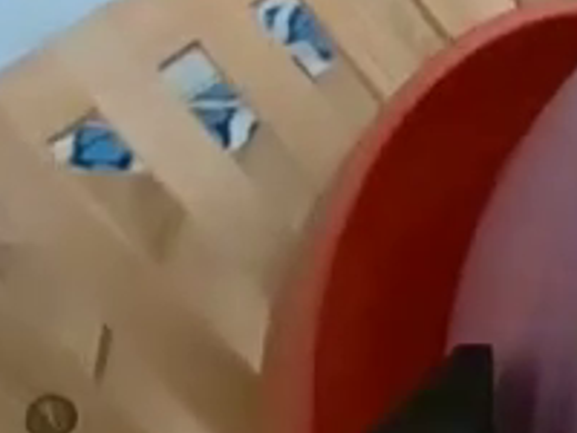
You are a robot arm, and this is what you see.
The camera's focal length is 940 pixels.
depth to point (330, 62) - 22.5 cm
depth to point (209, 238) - 20.7 cm
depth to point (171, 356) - 19.9 cm
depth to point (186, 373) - 19.9 cm
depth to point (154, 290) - 20.0 cm
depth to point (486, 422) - 8.5 cm
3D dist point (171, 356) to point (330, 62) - 7.7 cm
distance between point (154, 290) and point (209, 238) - 1.6 cm
